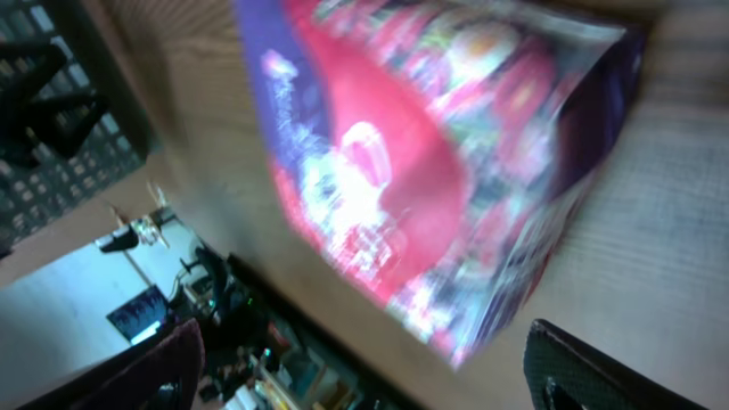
Q1. Roughly how far is the surface at 286,131 from the surface at 657,372 in the actual scene?
A1. Roughly 16.8 centimeters.

Q2. Roughly how far is the surface at 303,320 from the surface at 252,171 in the actual scene?
A2. Roughly 26.3 centimeters.

Q3. Roughly how far is the surface at 699,153 from the surface at 194,221 in the actual scene?
A3. Roughly 83.2 centimeters.

Q4. is the surface at 194,221 closer than 40 centimeters to the camera
A4. No.

